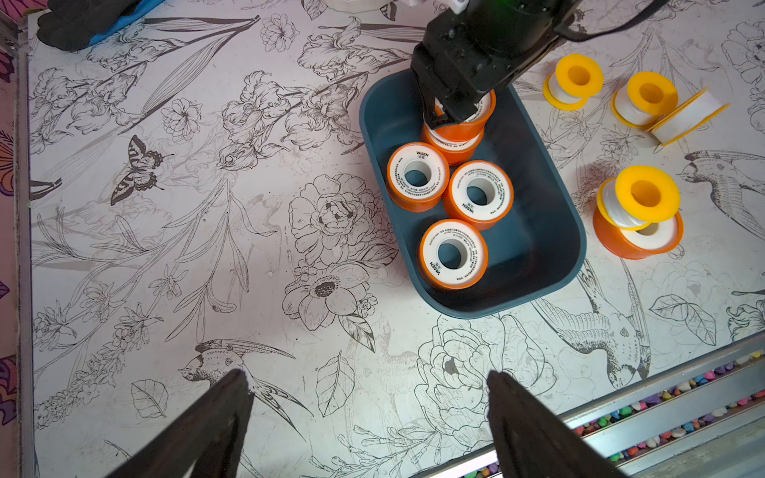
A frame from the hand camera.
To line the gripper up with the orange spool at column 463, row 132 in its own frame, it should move 10.0 centimetres to the right and 5.0 centimetres up.
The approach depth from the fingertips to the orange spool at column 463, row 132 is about 23.9 centimetres.
